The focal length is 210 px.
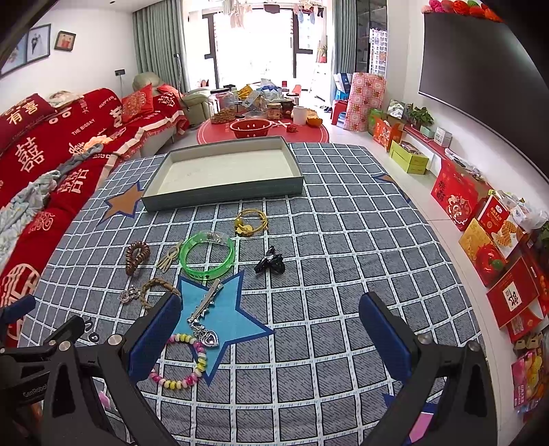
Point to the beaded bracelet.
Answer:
(192,364)

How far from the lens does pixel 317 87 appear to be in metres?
3.553

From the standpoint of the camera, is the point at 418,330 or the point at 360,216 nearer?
the point at 418,330

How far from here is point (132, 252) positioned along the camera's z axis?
0.883ft

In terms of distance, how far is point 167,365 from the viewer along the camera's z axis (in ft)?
0.564

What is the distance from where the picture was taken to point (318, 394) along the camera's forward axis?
152 mm

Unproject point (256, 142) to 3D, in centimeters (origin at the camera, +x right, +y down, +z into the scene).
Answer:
(-3.1, -22.7, 48.5)

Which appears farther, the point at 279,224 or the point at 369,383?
the point at 279,224

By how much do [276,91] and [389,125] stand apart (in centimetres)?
139.7

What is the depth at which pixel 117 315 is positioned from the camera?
207 millimetres

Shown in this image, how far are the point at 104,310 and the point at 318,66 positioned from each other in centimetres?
489.1

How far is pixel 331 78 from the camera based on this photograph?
2.497 metres

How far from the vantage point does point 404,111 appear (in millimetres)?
1791

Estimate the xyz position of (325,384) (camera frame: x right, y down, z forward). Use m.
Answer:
(0.054, 0.143, 0.160)

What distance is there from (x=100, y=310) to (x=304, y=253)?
0.299 meters

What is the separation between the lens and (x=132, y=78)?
76.76 inches

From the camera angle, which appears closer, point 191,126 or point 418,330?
point 418,330

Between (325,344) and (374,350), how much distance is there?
0.184 feet
